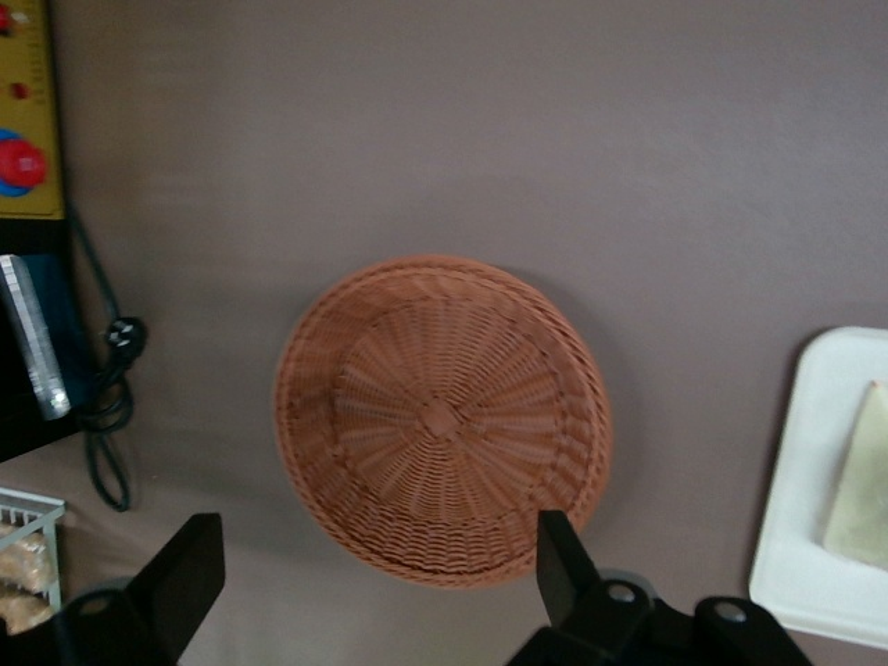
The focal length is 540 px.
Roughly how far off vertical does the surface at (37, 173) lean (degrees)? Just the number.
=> 17
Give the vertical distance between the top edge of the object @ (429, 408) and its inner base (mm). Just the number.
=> 43
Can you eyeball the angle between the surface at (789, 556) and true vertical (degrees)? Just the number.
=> 87
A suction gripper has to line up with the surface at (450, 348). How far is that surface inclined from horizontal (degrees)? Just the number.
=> 2
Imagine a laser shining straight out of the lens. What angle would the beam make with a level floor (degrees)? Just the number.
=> 73
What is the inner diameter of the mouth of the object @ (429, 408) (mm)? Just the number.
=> 273
